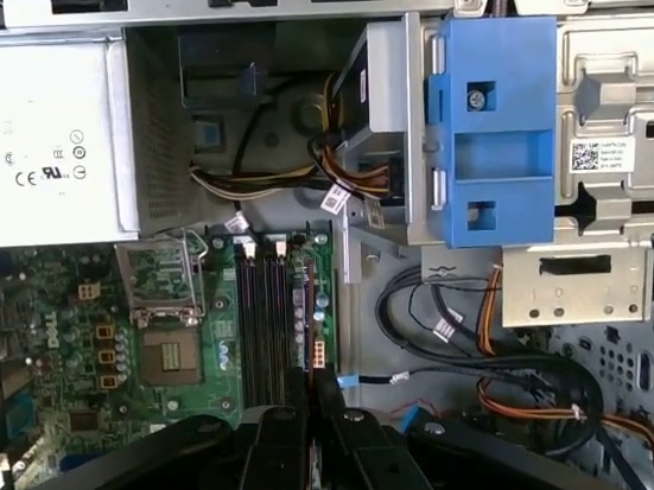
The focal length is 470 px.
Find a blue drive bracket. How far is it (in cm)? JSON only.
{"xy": [489, 129], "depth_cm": 17.0}
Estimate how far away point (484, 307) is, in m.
0.29
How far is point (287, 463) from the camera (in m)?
0.09
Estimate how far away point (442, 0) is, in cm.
16.8
